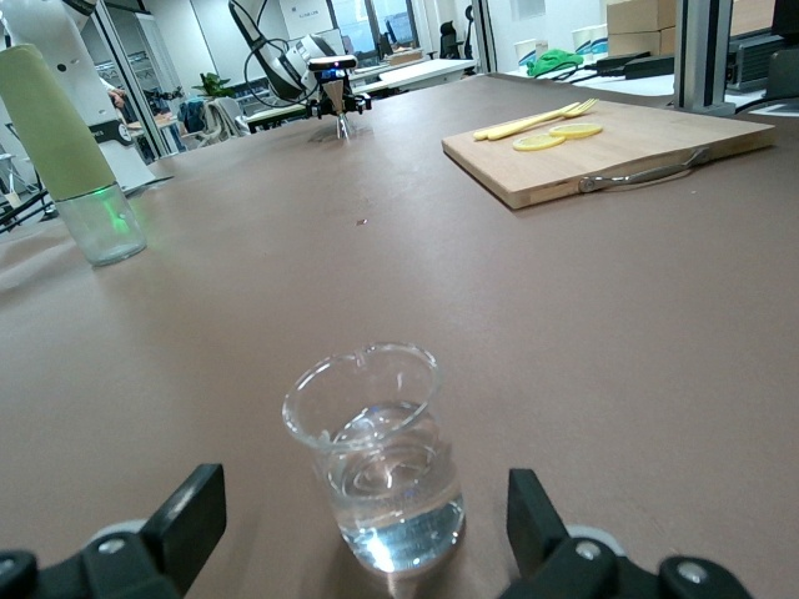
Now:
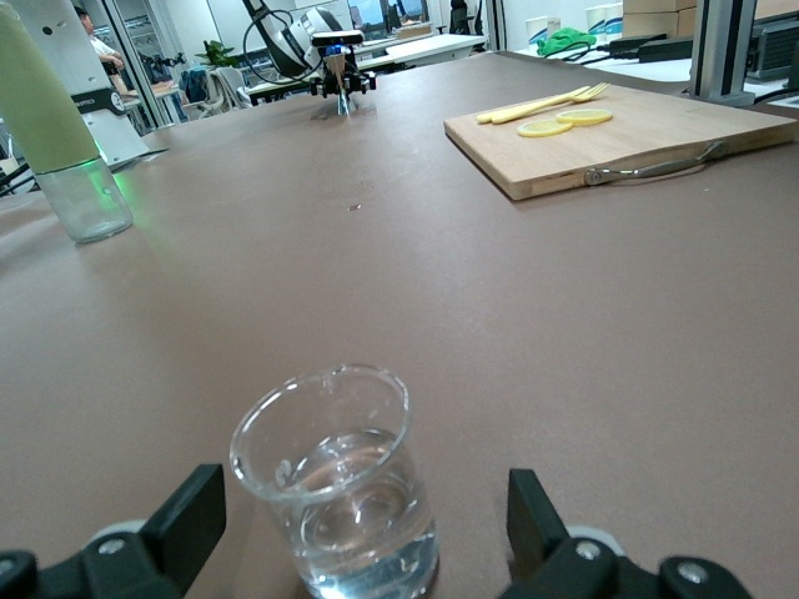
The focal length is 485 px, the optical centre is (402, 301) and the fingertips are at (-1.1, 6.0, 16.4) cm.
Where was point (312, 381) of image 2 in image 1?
[346, 359]
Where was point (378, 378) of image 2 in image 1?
[409, 354]
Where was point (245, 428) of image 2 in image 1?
[294, 394]
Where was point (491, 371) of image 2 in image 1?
[501, 358]
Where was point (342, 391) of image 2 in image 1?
[374, 368]
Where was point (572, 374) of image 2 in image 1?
[576, 358]
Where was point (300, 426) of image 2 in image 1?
[336, 400]
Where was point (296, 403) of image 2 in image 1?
[332, 380]
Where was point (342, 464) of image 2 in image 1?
[378, 431]
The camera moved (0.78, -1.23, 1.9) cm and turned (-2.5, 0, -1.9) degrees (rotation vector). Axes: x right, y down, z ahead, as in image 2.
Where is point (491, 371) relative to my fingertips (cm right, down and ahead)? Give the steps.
In image 1: (501, 358)
Lens distortion: small
Corrected for the turn = (501, 358) rotated by (2.5, 0, 1.9) degrees = (499, 340)
Disparity in y = 340 − 371 = -31 px
Pixels from centre = 340 − 301 = 39 px
Depth = (focal length × move down − pixels from centre × move ahead) / disparity = (485 × (-1.23) − 39 × 1.9) / (-31) = (-596.55 − 74.1) / (-31) = -670.65 / (-31) = 21.6 cm
Right of the camera = (x − centre x) × depth / focal length = (491 − 402) × 21.6 / 485 = 4.0 cm
Down from the camera = (y − centre y) × depth / focal length = (371 − 301) × 21.6 / 485 = 3.1 cm
From the fingertips = (right, down, depth) − fingertips = (4.0, 3.1, 21.6) − (-1.1, 6.0, 16.4) = (5.1, -2.9, 5.2) cm
Between the fingers? no
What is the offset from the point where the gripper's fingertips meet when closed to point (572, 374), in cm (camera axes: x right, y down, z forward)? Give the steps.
In image 1: (576, 358)
Lens distortion: small
Corrected for the turn = (576, 358) rotated by (2.5, 0, 1.9) degrees = (574, 342)
Disparity in y = 342 − 374 = -32 px
Pixels from centre = 342 − 301 = 41 px
Depth = (focal length × move down − pixels from centre × move ahead) / disparity = (485 × (-1.23) − 41 × 1.9) / (-32) = (-596.55 − 77.9) / (-32) = -674.45 / (-32) = 21.1 cm
Right of the camera = (x − centre x) × depth / focal length = (572 − 402) × 21.1 / 485 = 7.4 cm
Down from the camera = (y − centre y) × depth / focal length = (374 − 301) × 21.1 / 485 = 3.2 cm
From the fingertips = (right, down, depth) − fingertips = (7.4, 3.2, 21.1) − (-1.1, 6.0, 16.4) = (8.5, -2.8, 4.7) cm
Between the fingers? no
